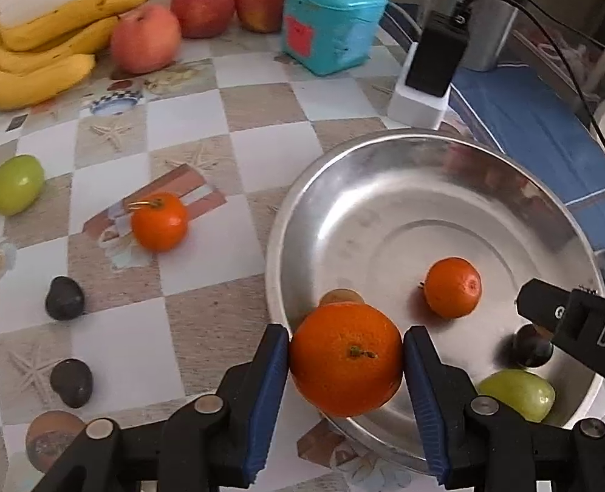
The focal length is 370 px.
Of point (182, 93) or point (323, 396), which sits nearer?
point (323, 396)

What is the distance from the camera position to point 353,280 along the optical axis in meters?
0.229

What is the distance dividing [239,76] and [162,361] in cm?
25.7

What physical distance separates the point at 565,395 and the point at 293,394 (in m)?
0.167

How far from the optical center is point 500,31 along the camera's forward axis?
34.6 cm

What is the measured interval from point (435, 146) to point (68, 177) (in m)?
0.287

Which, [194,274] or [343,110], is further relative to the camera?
[343,110]

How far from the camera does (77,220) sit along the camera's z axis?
0.233 m

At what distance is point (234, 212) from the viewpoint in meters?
0.248

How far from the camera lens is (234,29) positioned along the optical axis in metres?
0.378

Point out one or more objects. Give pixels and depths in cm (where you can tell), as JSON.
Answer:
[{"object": "green fruit", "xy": [14, 184]}, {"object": "steel bowl", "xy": [328, 178], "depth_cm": 23.5}, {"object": "teal box", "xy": [333, 20], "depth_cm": 28.0}, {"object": "mandarin", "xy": [158, 221], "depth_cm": 20.6}]

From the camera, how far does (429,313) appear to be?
0.223 metres

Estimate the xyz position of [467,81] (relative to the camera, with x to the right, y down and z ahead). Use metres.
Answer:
(0.185, -0.188, 0.366)

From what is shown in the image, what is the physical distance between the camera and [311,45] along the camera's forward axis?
12.19 inches

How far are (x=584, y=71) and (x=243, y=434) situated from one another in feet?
2.091

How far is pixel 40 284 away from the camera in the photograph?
0.206 m

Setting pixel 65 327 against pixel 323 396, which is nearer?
pixel 323 396

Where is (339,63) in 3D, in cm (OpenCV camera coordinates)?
(3.3, -17.5, 32.7)
